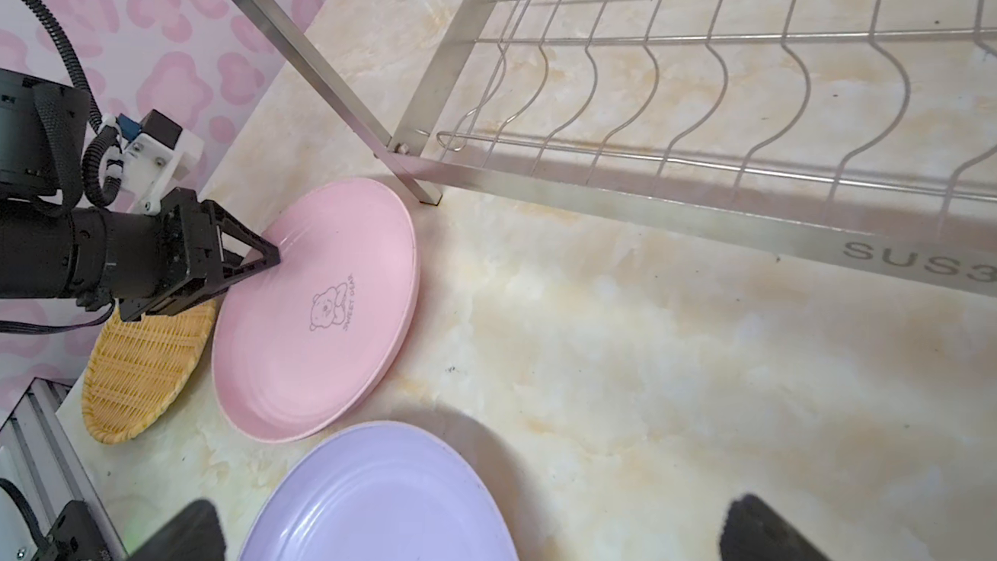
required lateral move for the rack near (958, 271): right
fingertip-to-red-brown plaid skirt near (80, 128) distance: not found
